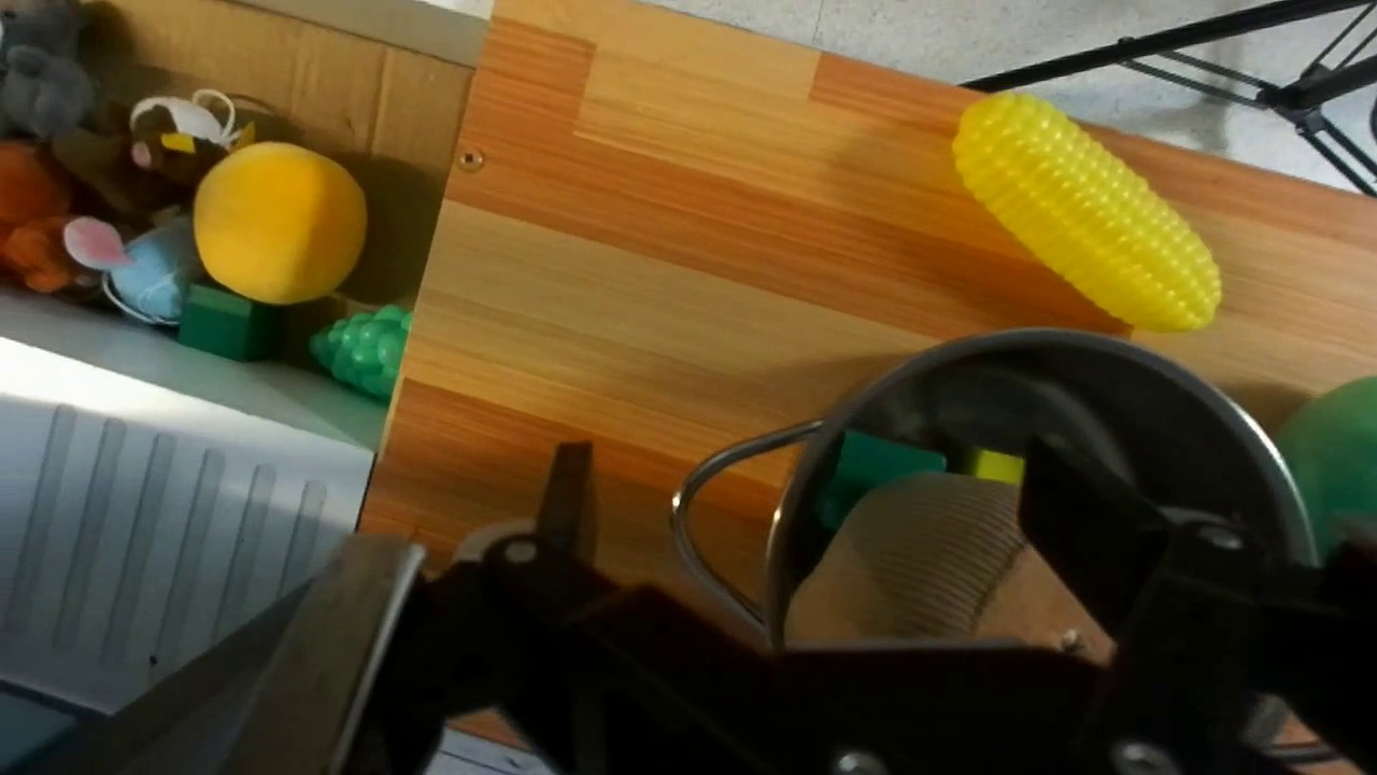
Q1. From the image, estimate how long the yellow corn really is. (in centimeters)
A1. 9.3

